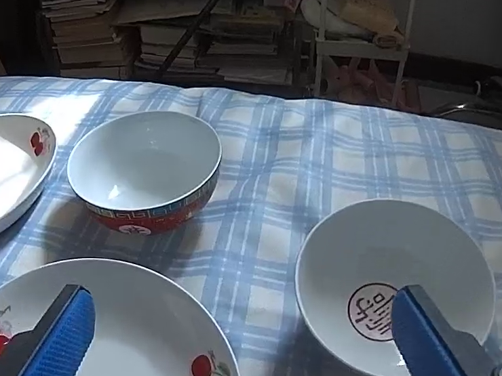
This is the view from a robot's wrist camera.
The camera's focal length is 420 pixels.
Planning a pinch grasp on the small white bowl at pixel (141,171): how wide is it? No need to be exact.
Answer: Approx. 0.11 m.
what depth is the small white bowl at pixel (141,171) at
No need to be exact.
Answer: Approx. 0.33 m.
